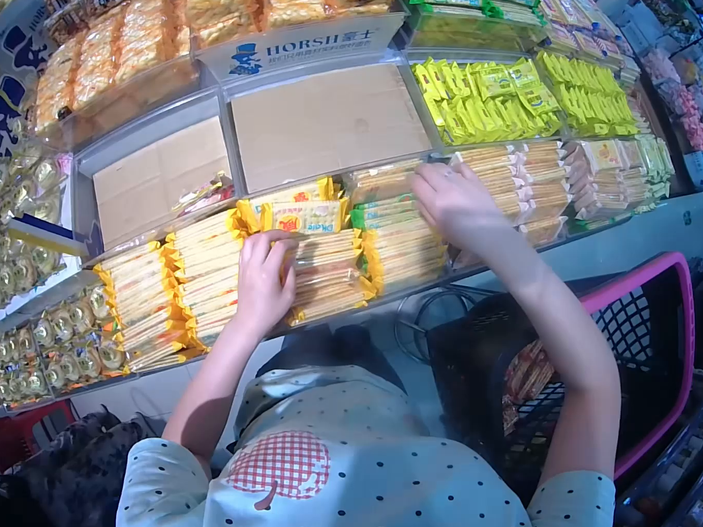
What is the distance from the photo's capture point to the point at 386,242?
1.660 feet

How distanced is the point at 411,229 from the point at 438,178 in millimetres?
197

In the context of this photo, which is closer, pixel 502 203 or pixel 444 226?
pixel 444 226

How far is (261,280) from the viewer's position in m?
0.35

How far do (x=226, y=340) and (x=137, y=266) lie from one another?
225 mm

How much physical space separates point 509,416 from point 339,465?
56.7 centimetres

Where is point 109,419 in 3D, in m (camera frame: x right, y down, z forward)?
(-1.314, 0.794, 1.188)

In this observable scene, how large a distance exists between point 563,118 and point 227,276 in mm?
680

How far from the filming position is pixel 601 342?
0.25 metres

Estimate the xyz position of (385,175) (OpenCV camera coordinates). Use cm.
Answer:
(4.8, -12.7, 45.0)

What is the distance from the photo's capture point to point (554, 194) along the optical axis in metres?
0.52

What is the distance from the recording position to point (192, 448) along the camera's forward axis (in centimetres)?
30.3

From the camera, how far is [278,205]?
1.379 feet

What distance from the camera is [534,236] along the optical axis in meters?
0.56

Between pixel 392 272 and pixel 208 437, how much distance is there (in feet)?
1.18

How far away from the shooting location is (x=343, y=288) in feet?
1.62

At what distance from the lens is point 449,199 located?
1.015 ft

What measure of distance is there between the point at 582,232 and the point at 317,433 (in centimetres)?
66.1

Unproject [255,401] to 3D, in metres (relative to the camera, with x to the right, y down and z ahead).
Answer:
(-0.140, 0.195, 0.413)
